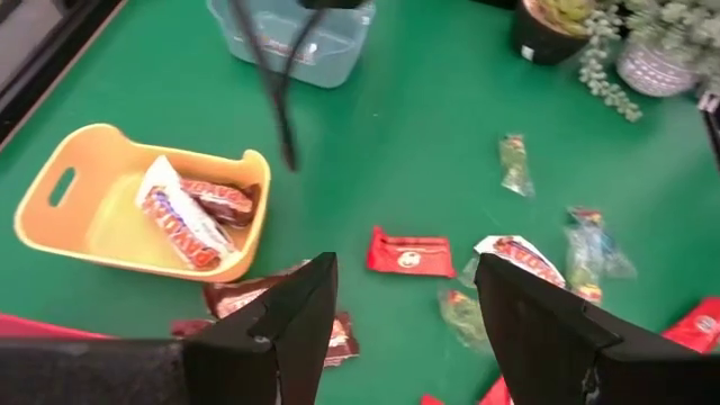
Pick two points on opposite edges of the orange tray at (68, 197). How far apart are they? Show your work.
True size ≈ 16.1 cm
Edges: (33, 182), (264, 222)
Apparent size = sqrt((264 - 33)^2 + (222 - 182)^2) = 234 px
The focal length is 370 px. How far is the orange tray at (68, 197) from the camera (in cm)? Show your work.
Distance from the camera = focal length * true size / apparent size = 370 * 16.1 / 234 = 25.5 cm
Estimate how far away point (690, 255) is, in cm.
35.8
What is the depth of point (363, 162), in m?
0.36
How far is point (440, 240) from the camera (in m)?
0.32
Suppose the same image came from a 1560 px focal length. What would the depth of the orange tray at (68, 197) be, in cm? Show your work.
Distance from the camera = focal length * true size / apparent size = 1560 * 16.1 / 234 = 107.3 cm
